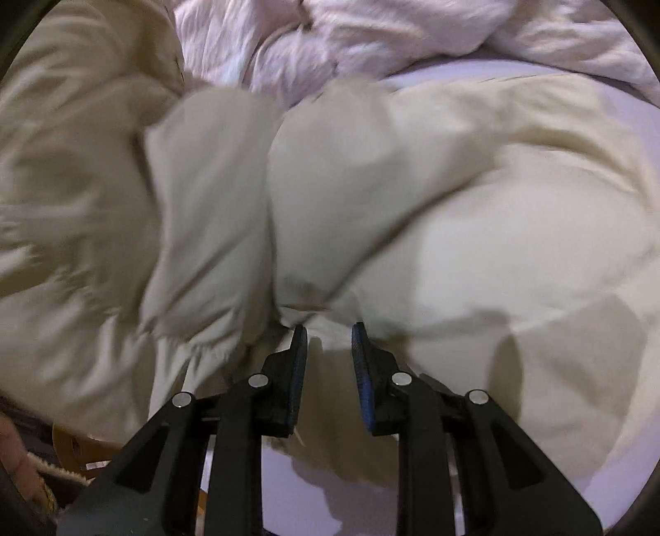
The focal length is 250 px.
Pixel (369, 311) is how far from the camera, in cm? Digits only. 10.7
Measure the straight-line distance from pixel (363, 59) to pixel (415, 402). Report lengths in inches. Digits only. 12.5
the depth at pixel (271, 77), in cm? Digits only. 25.7
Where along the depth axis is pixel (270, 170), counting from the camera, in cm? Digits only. 10.5
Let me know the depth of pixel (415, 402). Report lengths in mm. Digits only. 63
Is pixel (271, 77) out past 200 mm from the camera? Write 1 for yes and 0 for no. 1
